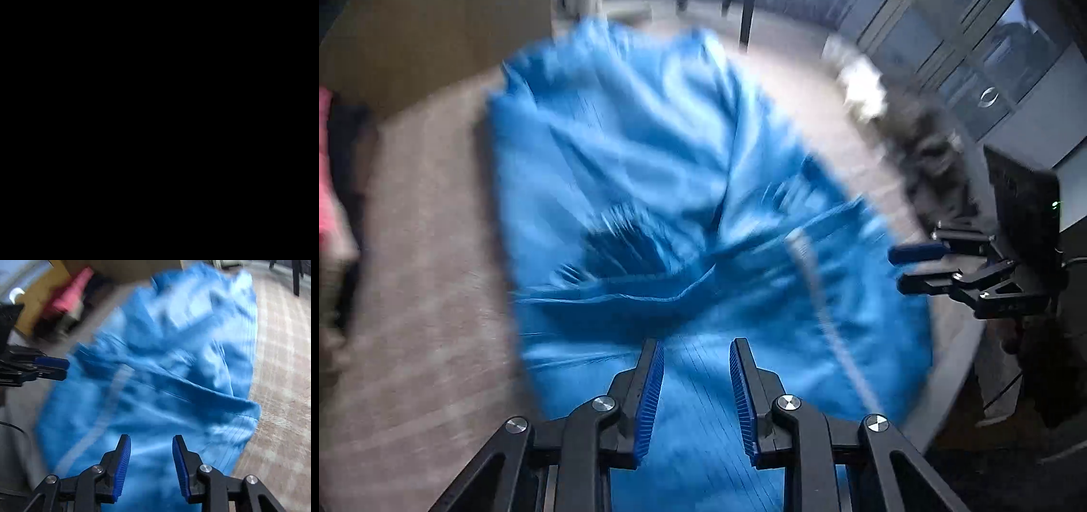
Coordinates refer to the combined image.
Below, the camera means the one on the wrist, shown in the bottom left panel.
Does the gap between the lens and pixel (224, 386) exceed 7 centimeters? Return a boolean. true
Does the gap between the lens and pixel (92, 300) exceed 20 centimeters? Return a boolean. true
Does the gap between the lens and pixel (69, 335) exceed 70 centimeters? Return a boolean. false
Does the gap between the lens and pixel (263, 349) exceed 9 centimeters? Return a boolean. true
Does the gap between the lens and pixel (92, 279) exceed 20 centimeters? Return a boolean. true
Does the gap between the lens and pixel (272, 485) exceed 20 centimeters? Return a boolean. false
